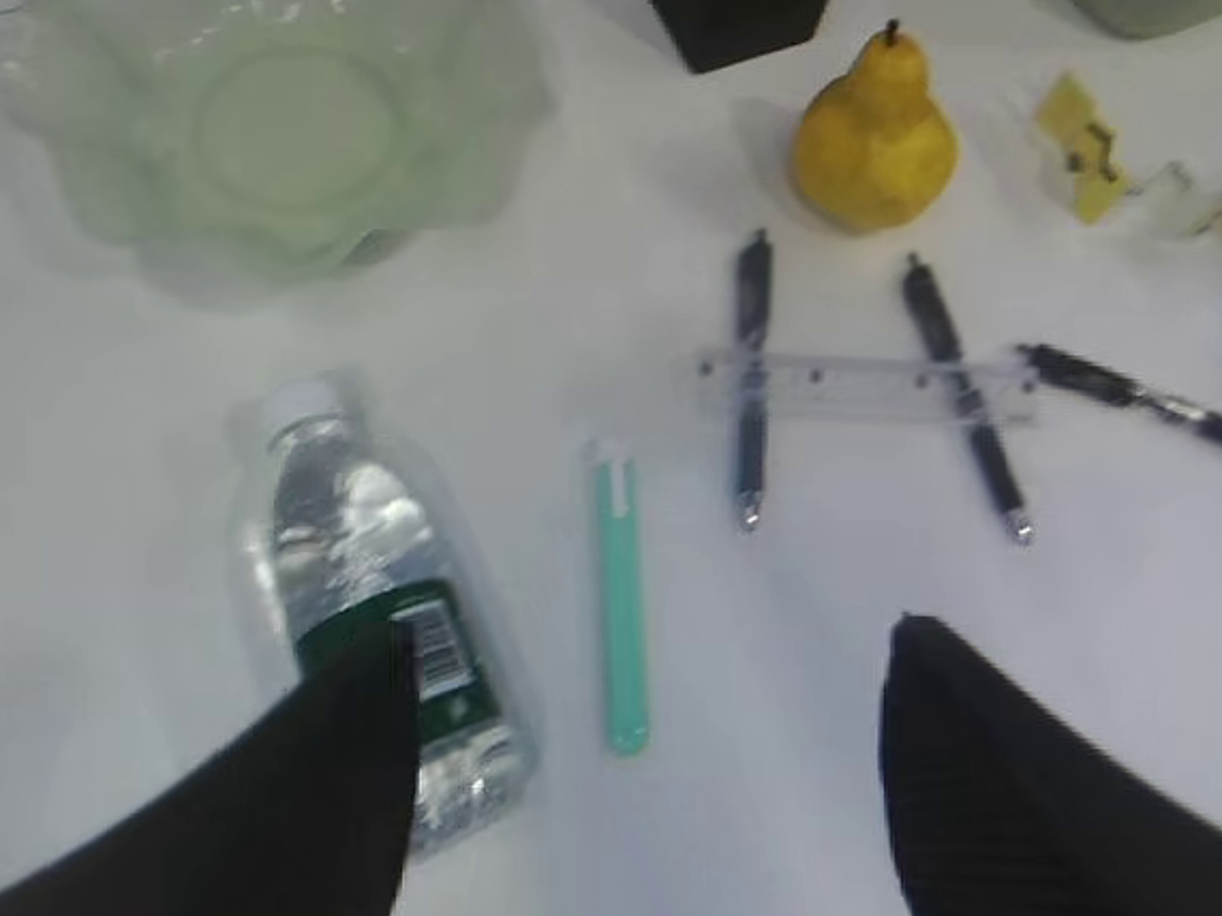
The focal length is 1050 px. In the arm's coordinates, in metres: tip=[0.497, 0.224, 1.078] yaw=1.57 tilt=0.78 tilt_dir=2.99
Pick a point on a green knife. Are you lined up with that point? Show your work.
Green knife: pixel (621, 598)
Spot straight below the gripper: (514, 814)
Offset right in the image ≈ 0.038 m
Offset up in the image ≈ 0.081 m
Image right, in the arm's axes = (cos(yaw), sin(yaw)) = (cos(1.57), sin(1.57)) = (0.001, 1.000)
Image up, in the arm's axes = (-sin(yaw), cos(yaw)) = (-1.000, 0.001)
Move = offset right × image right + offset up × image up = 0.038 × (0.001, 1.000) + 0.081 × (-1.000, 0.001) = (-0.081, 0.038) m
Target = tip + move = (0.497, 0.224) + (-0.081, 0.038) = (0.416, 0.262) m
Distance to move = √((-0.081)² + 0.038²) = 0.089 m
Lined up (within 0.02 m)? 0.089 ≥ 0.02, so no
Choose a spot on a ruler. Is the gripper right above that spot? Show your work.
Ruler: pixel (865, 386)
Spot straight below the gripper: (514, 814)
Offset right in the image ≈ 0.148 m
Offset up in the image ≈ 0.182 m
Image right, in the arm's axes = (cos(yaw), sin(yaw)) = (cos(1.57), sin(1.57)) = (0.001, 1.000)
Image up, in the arm's axes = (-sin(yaw), cos(yaw)) = (-1.000, 0.001)
Move = offset right × image right + offset up × image up = 0.148 × (0.001, 1.000) + 0.182 × (-1.000, 0.001) = (-0.182, 0.148) m
Target = tip + move = (0.497, 0.224) + (-0.182, 0.148) = (0.315, 0.372) m
Distance to move = √((-0.182)² + 0.148²) = 0.235 m
Lined up (within 0.02 m)? 0.235 ≥ 0.02, so no
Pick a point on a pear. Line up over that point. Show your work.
Pear: pixel (874, 138)
Spot straight below the gripper: (514, 814)
Offset right in the image ≈ 0.139 m
Offset up in the image ≈ 0.277 m
Image right, in the arm's axes = (cos(yaw), sin(yaw)) = (cos(1.57), sin(1.57)) = (0.001, 1.000)
Image up, in the arm's axes = (-sin(yaw), cos(yaw)) = (-1.000, 0.001)
Move = offset right × image right + offset up × image up = 0.139 × (0.001, 1.000) + 0.277 × (-1.000, 0.001) = (-0.277, 0.139) m
Target = tip + move = (0.497, 0.224) + (-0.277, 0.139) = (0.220, 0.363) m
Distance to move = √((-0.277)² + 0.139²) = 0.310 m
Lined up before the move (within 0.02 m)? 0.310 ≥ 0.02, so no
